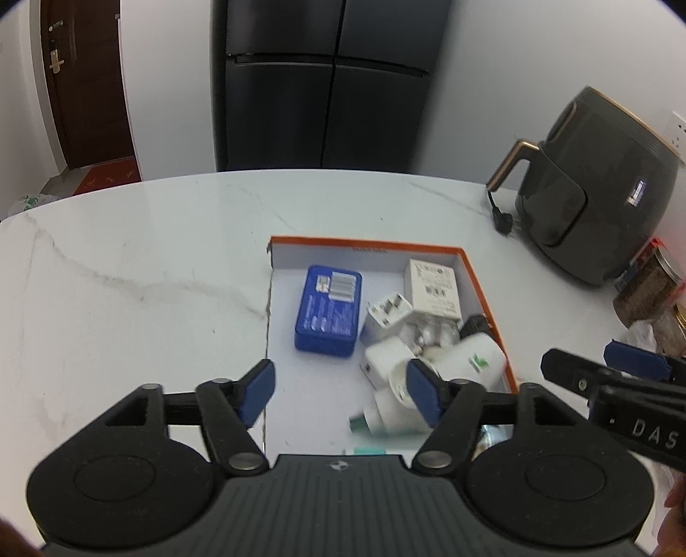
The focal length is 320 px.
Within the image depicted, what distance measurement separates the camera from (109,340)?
280 millimetres

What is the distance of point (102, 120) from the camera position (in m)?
1.47

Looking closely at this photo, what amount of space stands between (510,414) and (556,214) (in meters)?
0.46

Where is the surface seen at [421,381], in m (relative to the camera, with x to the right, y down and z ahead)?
(0.031, 0.034, 0.119)

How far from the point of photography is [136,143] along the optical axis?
99.6 centimetres

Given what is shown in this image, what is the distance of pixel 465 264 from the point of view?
1.181ft

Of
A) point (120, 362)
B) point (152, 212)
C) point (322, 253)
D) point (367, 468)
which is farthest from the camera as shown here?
point (152, 212)

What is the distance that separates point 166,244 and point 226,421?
1.247ft

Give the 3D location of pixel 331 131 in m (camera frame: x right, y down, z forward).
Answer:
(-0.042, -0.668, 1.203)

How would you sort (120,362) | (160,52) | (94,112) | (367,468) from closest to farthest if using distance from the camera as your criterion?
(367,468) → (120,362) → (160,52) → (94,112)

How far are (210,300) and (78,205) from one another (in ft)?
1.22

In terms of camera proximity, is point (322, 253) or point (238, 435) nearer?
point (238, 435)

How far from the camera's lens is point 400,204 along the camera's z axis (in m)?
0.50

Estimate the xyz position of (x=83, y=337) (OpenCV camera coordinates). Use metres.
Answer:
(-0.291, 0.050, 0.274)

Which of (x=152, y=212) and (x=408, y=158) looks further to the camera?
(x=408, y=158)

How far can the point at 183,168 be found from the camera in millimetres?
1152

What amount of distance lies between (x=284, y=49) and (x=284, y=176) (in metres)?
0.79

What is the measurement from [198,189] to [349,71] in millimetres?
904

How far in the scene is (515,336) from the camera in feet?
1.18

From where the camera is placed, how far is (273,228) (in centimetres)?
42.4

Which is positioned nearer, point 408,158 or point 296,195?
point 296,195

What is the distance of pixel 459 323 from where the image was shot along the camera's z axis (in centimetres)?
33.2

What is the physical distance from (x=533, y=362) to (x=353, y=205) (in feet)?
1.12
